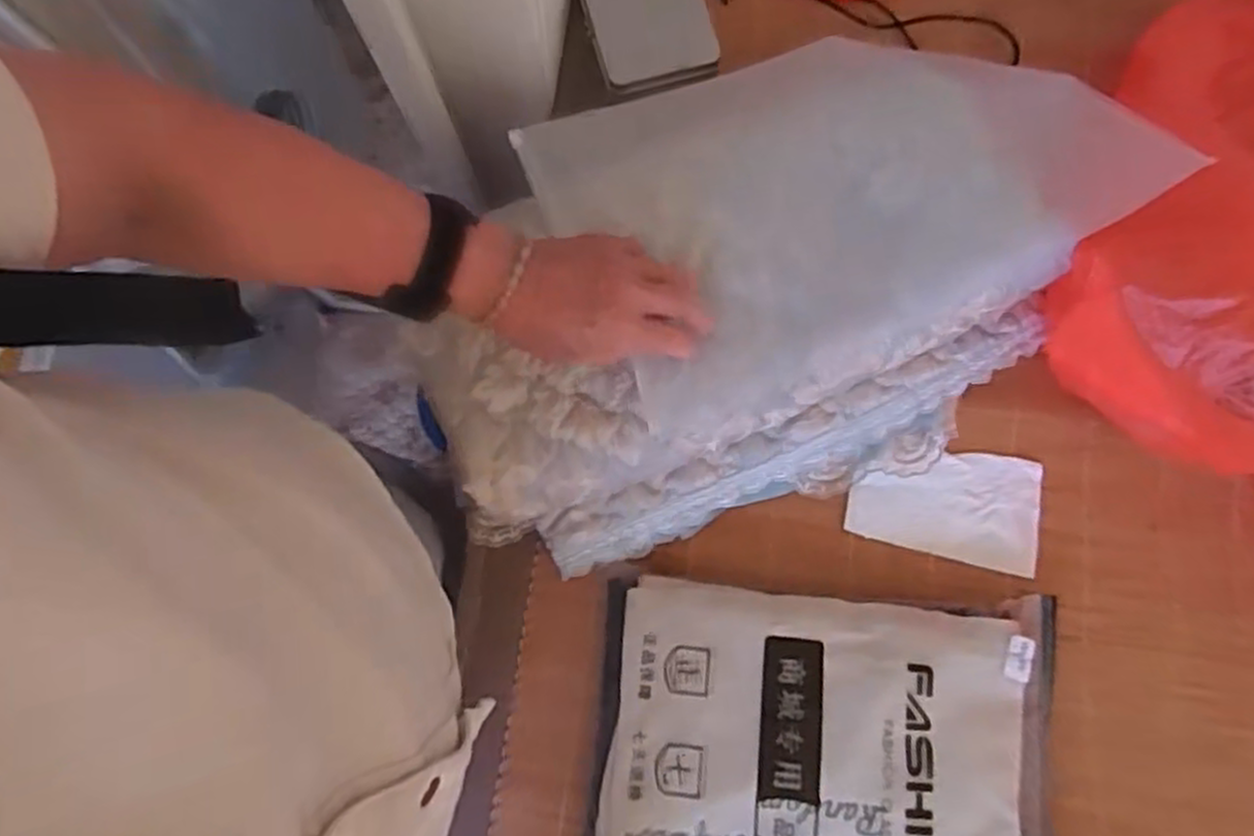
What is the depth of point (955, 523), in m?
0.631
